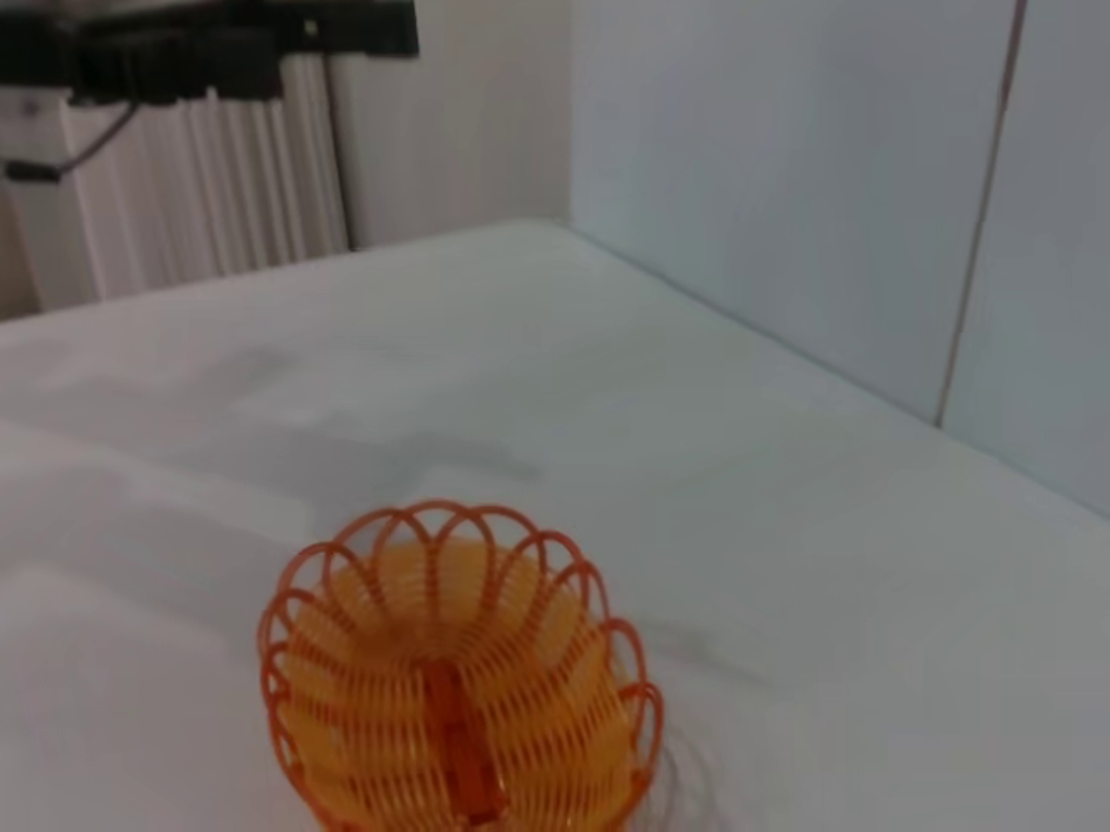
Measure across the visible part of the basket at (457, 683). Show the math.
Physical size ~ 14.2 cm
Edges: (262, 666), (644, 666)
Apparent size = 644 - 262 = 382 px
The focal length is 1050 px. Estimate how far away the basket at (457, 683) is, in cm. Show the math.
Distance from the camera = focal length * physical size / apparent size = 1050 * 14.2 / 382 = 39.0 cm
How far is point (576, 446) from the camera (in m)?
0.562
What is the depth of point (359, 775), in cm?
34.2
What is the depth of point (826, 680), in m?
0.401
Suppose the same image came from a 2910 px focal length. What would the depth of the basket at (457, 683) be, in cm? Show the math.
Distance from the camera = focal length * physical size / apparent size = 2910 * 14.2 / 382 = 108.2 cm
